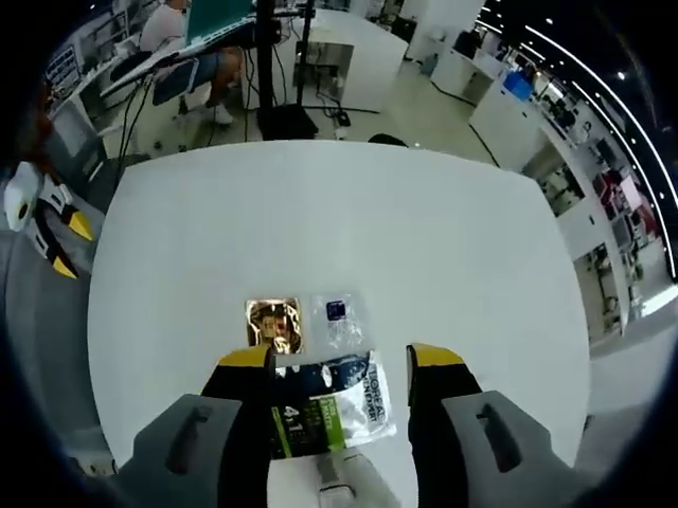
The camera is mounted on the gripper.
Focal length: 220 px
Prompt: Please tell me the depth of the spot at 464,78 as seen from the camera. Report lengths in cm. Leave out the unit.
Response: 214.9

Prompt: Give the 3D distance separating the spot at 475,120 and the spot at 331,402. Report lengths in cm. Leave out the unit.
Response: 300.7

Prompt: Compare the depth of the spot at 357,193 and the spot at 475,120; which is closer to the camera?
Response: spot at 357,193

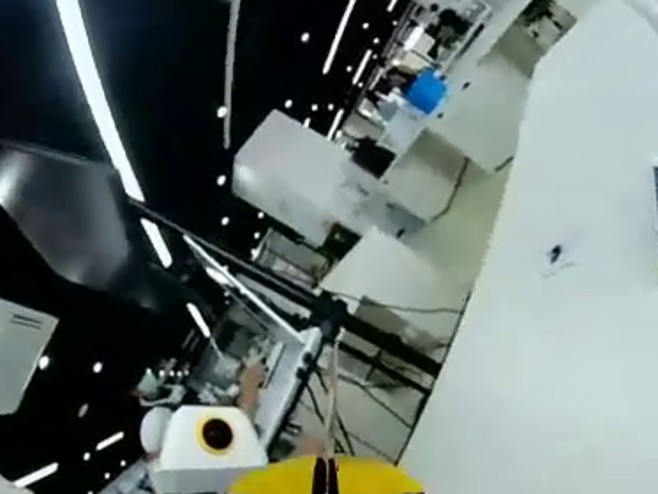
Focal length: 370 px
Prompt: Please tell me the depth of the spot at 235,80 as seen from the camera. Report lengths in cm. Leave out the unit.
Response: 396.7

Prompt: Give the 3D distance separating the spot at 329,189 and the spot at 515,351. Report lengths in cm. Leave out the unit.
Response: 448.5

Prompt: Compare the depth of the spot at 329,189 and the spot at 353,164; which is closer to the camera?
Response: spot at 353,164

